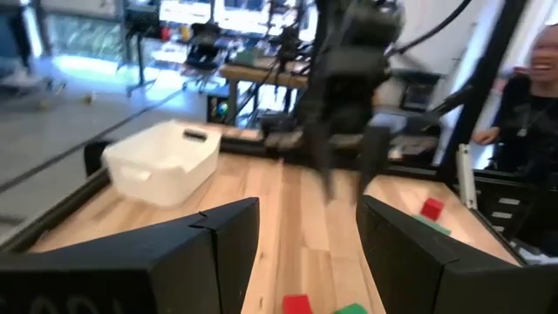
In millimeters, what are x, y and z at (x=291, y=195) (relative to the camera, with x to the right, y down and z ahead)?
(19, 72, 570)

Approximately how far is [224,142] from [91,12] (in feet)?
13.65

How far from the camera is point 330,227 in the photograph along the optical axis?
1.621ft

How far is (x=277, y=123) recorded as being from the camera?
306mm

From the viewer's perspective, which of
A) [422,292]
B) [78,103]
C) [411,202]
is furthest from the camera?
[78,103]

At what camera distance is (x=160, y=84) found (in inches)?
161.32

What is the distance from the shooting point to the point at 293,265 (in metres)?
0.40

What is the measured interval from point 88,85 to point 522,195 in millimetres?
4644

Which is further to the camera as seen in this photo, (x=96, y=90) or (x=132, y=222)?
(x=96, y=90)

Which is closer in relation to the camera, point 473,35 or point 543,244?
point 543,244

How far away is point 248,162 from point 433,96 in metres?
4.81

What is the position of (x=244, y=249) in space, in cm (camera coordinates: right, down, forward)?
(-1.1, 2.6, 8.3)

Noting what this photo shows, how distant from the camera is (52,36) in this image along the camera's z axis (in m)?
3.74

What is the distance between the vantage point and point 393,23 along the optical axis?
28.9cm

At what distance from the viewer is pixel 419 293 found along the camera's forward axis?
0.215ft

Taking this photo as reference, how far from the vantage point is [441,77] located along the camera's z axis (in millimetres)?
4401

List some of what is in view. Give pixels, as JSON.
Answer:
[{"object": "white tray", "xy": [163, 160]}]

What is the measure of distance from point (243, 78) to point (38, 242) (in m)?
1.62
